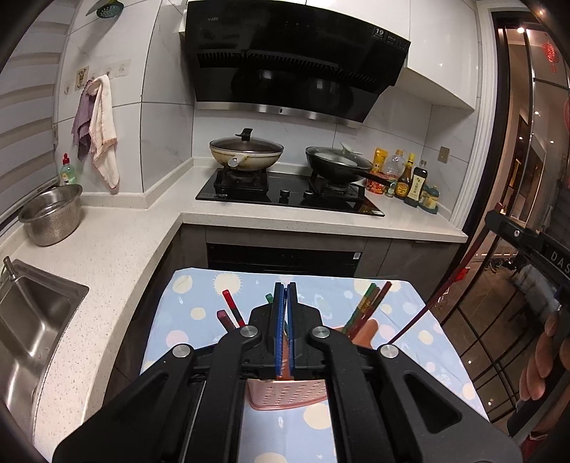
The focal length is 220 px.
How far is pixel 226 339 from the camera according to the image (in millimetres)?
72

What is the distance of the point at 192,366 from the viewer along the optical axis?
0.062 metres

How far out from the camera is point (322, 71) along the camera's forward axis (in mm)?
758

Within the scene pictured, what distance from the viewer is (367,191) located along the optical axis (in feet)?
3.798

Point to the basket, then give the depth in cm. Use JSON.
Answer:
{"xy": [285, 395], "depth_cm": 23.0}

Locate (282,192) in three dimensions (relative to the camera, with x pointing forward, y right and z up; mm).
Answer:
(825, -11, 148)

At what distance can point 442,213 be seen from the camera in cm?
104.4

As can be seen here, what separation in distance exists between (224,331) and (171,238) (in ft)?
1.099

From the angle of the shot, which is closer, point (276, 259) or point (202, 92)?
point (276, 259)

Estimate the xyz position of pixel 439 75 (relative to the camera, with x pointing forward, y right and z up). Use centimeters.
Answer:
(62.1, 70.8, 71.9)

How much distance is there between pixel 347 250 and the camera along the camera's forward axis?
2.668ft

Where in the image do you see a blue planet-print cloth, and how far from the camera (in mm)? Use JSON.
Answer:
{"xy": [185, 313], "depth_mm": 397}

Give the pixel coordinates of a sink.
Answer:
[32,321]

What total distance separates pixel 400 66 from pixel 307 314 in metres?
1.022

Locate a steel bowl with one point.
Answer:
[52,217]

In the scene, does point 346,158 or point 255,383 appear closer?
point 255,383

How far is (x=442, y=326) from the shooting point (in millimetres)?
973

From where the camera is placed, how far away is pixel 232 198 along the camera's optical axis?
2.561 feet

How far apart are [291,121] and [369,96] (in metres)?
0.445

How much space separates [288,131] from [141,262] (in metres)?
0.987

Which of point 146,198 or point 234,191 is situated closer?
point 146,198
